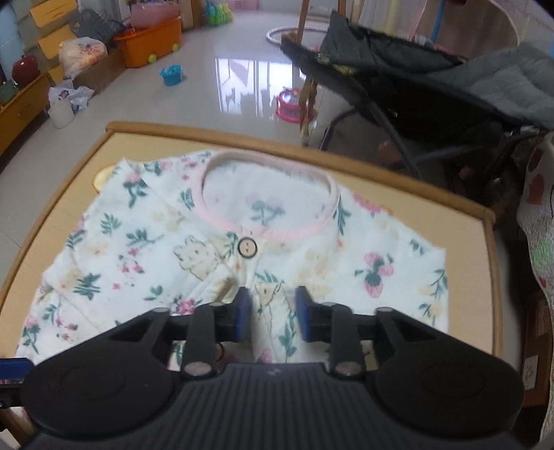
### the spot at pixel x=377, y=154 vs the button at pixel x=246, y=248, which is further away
The spot at pixel x=377, y=154

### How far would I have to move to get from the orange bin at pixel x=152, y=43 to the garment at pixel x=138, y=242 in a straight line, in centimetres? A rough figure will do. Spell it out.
One hundred ninety-eight centimetres

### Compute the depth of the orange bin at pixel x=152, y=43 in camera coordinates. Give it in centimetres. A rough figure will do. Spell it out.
One hundred thirty-five centimetres

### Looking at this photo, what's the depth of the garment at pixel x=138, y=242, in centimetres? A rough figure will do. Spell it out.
Eighteen centimetres

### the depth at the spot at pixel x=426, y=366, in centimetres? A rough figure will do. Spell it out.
Five centimetres

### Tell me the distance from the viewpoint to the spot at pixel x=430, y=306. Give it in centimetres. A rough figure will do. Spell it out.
Sixteen centimetres

